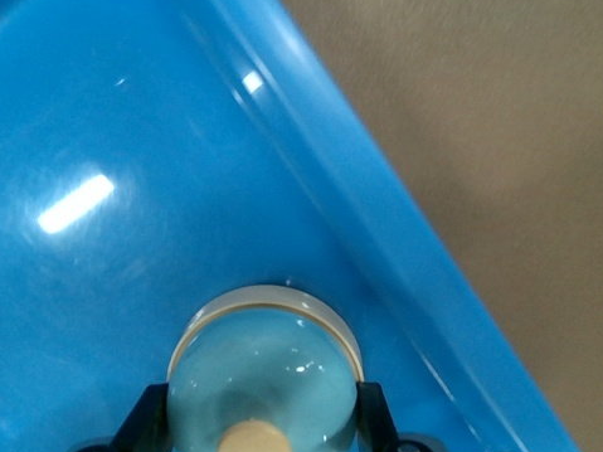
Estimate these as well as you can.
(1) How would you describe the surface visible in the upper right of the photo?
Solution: It is a plain, matte brown surface.
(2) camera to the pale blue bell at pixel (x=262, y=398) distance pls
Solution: 5.2 inches
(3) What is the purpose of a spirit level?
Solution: A spirit level is used to check whether a surface is exactly horizontal or vertical.
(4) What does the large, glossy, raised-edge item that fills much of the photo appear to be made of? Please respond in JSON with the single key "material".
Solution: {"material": "plastic"}
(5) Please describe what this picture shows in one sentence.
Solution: A rounded, pale teal object resembling a call bell, with a white rim and a beige top, sits in a glossy blue tray between two black gripper fingers.
